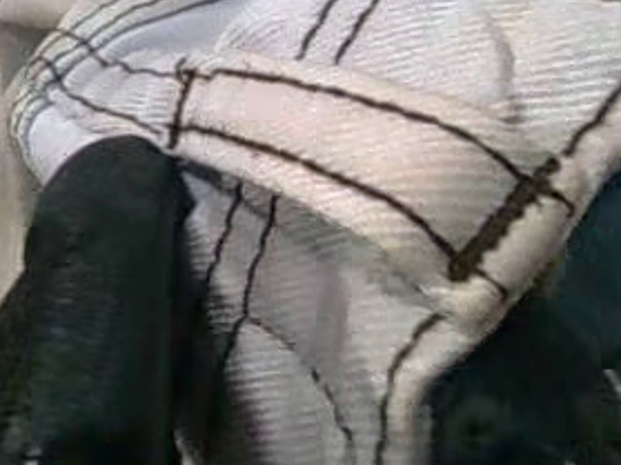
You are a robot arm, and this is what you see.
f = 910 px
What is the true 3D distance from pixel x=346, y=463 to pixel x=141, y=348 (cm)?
1.7 cm
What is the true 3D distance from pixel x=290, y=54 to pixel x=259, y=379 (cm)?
2.9 cm
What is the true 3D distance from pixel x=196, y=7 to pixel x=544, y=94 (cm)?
6.8 cm
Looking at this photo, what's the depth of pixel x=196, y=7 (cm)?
12.1 cm
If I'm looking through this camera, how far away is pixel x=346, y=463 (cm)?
6.7 cm
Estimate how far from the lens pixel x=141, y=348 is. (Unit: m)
0.061 m
